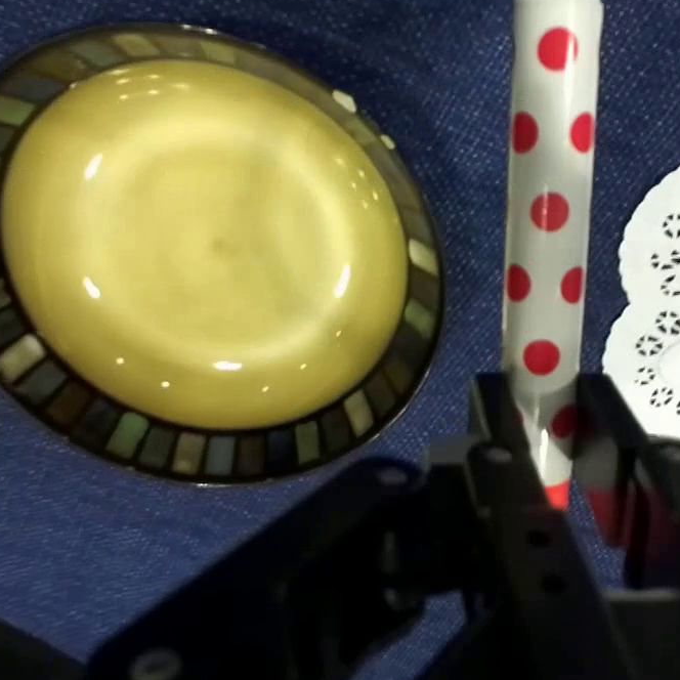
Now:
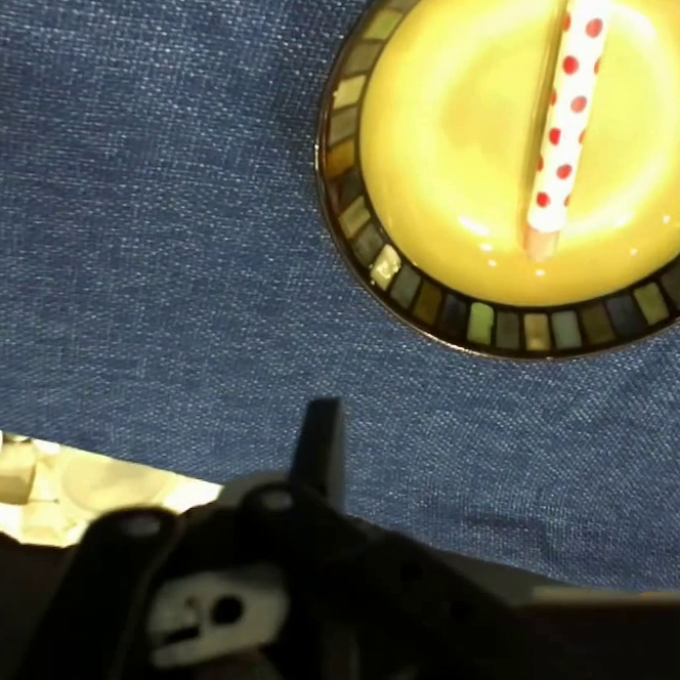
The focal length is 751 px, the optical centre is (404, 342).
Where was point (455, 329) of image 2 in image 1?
[94, 435]
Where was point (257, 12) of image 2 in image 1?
out of view
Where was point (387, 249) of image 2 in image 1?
[28, 339]
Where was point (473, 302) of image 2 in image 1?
[127, 412]
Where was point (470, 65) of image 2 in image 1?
[138, 171]
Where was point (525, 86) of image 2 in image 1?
[198, 202]
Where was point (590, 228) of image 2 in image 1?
[267, 356]
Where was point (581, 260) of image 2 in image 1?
[254, 387]
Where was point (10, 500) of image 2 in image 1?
out of view
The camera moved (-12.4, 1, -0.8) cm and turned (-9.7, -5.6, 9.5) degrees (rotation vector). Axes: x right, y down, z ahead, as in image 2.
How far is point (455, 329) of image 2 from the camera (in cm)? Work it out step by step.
Match in image 1: (94, 435)
Lens distortion: small
With the camera's turn undone = (94, 435) rotated by (9.7, 5.6, -9.5) degrees = (188, 349)
Disparity in x = 188 − 455 = -267 px
Pixels from centre = 188 − 404 = -216 px
Depth = (focal length × move right − pixels from centre × move ahead) / disparity = (751 × (-12.4) − (-216) × (-0.8)) / (-267) = (-9312.4 − 172.8) / (-267) = -9485.2 / (-267) = 35.5 cm
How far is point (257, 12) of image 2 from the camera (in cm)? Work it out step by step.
Match in image 1: out of view, so can't triangulate
Depth ≈ 31.6 cm
